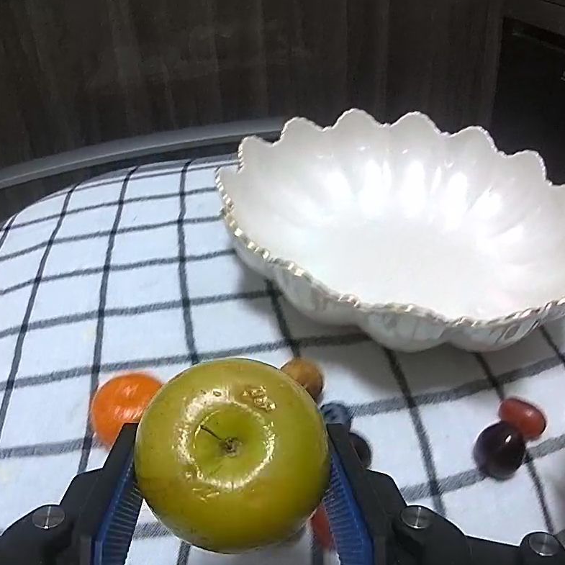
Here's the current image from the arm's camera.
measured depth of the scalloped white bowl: 33.2 cm
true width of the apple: 4.3 cm
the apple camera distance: 9.0 cm
